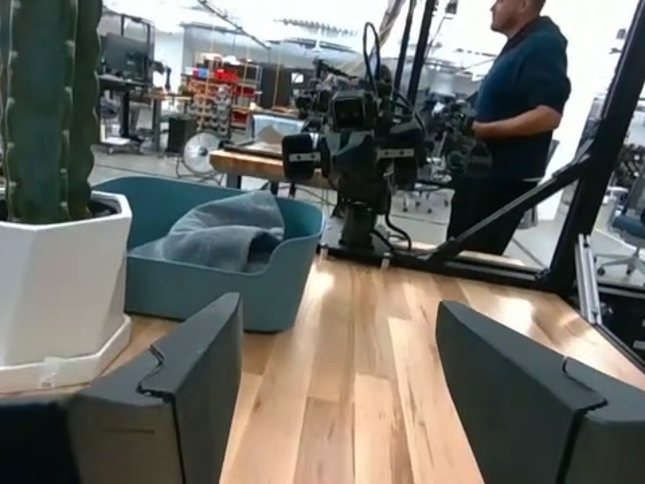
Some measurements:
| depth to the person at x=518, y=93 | 1.68 meters |
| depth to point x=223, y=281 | 0.44 meters |
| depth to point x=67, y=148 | 0.33 meters |
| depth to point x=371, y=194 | 0.72 meters |
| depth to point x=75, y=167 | 0.34 meters |
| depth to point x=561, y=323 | 0.65 meters |
